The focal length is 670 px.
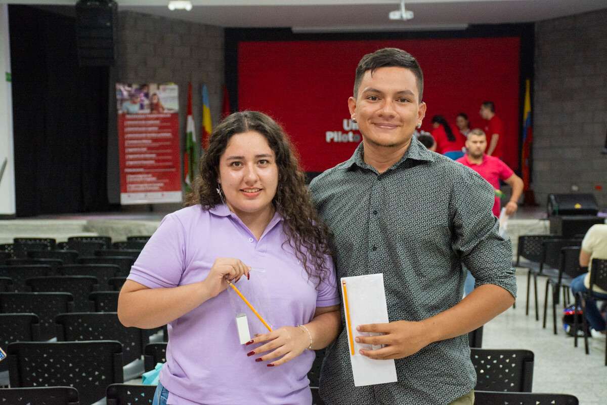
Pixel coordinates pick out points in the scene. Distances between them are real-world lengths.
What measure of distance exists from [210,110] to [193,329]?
12634mm

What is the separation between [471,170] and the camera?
1754mm

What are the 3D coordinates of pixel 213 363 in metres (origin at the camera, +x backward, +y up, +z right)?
(-1.60, -0.38, -0.22)

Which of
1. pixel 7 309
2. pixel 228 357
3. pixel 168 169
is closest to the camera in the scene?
pixel 228 357

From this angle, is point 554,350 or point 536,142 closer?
point 554,350

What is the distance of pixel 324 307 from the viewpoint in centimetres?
175

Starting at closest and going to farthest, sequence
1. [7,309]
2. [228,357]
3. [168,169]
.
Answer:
[228,357] → [7,309] → [168,169]

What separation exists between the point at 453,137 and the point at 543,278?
3.36m

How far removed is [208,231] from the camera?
5.39 feet

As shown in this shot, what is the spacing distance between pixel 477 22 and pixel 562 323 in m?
8.51

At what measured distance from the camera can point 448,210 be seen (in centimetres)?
169

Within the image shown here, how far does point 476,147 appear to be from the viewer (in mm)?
5609

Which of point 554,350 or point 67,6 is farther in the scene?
point 67,6

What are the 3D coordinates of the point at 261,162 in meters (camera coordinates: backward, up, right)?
(-1.68, 0.10, -0.11)

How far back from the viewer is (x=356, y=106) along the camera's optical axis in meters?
1.80

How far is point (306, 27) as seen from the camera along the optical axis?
44.7 feet

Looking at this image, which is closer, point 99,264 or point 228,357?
point 228,357

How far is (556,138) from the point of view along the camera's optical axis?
44.3ft

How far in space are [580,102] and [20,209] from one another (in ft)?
35.4

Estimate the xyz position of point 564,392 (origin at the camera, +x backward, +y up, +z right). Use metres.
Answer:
(-4.33, -1.23, 1.69)

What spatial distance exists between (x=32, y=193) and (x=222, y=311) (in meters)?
11.7

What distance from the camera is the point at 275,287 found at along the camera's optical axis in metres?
1.63

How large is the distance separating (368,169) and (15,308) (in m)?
3.17
